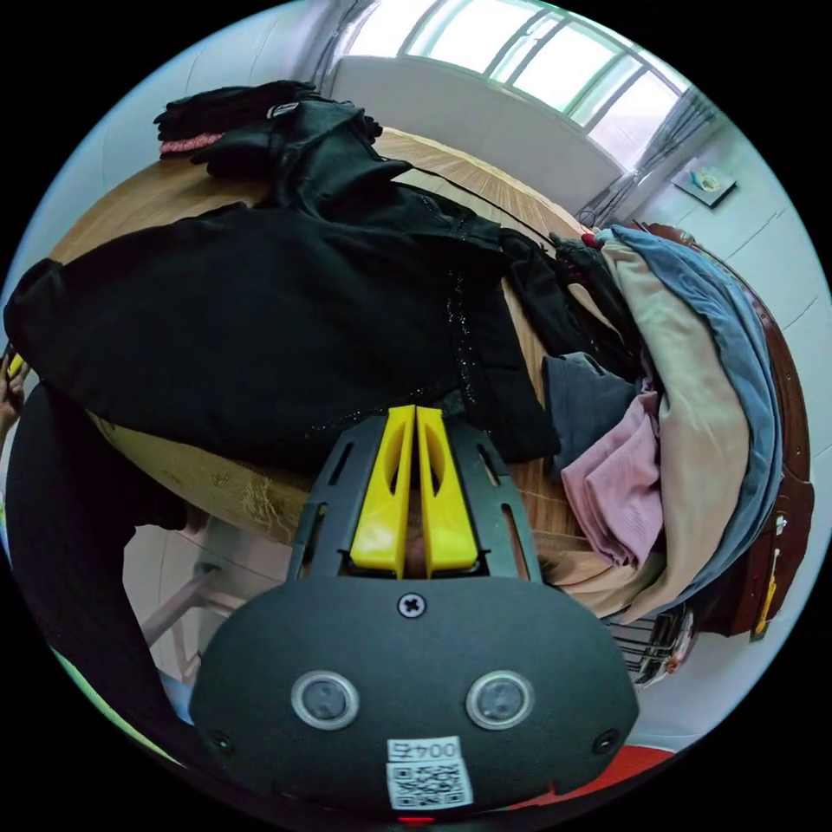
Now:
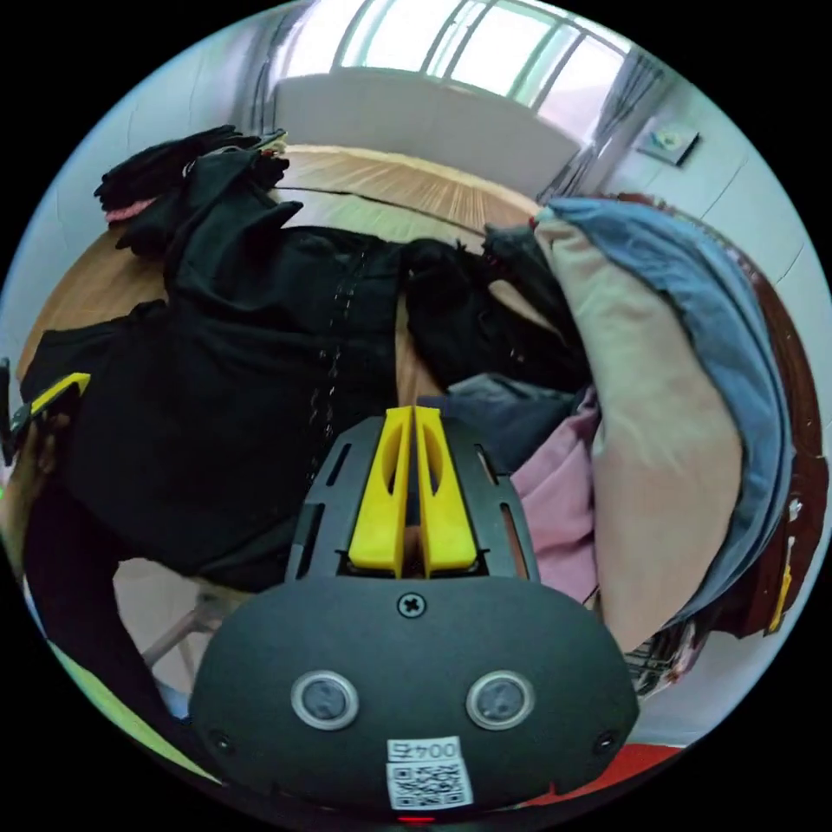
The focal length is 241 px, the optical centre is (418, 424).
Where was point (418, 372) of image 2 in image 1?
[533, 338]
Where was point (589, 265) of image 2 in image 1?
[649, 286]
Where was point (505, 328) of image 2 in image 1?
[582, 322]
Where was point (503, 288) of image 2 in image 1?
[579, 289]
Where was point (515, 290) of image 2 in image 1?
[587, 293]
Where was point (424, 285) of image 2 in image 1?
[530, 270]
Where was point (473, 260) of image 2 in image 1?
[552, 260]
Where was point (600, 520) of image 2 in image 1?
[665, 469]
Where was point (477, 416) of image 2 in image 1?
[588, 378]
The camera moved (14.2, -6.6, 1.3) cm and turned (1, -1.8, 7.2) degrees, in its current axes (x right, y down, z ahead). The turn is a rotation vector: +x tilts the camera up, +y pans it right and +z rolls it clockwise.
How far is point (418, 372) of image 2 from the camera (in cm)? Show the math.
Match in image 1: (533, 338)
Lens distortion: too large to triangulate
Depth by eye: about 26.4 cm
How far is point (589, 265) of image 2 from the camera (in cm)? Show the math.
Match in image 1: (649, 286)
Lens distortion: too large to triangulate
Depth by eye: about 24.2 cm
